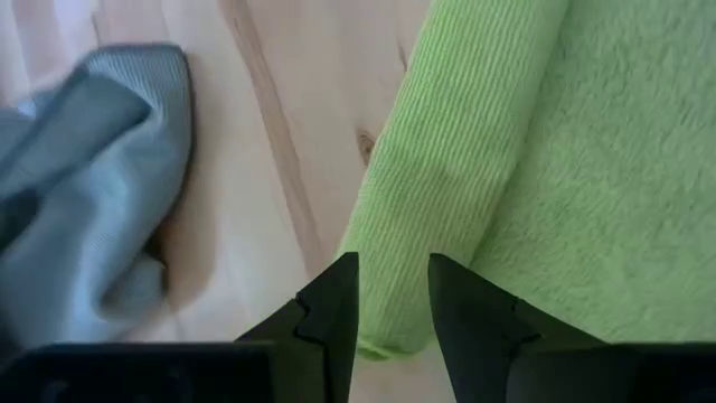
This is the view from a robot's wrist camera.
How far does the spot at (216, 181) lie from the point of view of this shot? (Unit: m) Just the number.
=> 0.190
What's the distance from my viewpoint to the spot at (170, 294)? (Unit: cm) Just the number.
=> 20.3
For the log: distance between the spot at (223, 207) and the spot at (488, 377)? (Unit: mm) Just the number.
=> 158
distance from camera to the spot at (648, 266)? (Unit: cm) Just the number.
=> 12.1
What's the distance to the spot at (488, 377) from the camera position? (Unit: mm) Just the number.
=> 67
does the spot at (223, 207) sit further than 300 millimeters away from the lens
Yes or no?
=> No.
